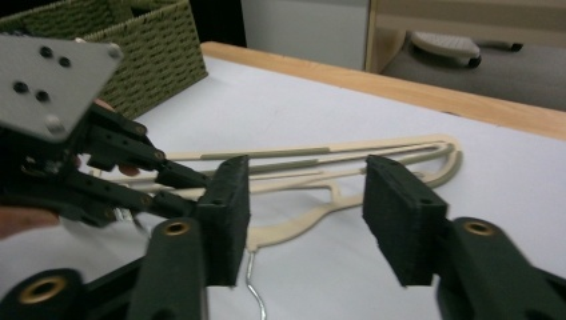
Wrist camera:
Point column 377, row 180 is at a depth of 90mm.
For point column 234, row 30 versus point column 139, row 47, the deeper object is point column 234, row 30.
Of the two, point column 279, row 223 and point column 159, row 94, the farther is point column 159, row 94.
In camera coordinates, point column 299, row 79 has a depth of 459mm.
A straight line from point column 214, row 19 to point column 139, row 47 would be 1130mm long.
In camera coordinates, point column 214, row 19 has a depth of 1384mm.
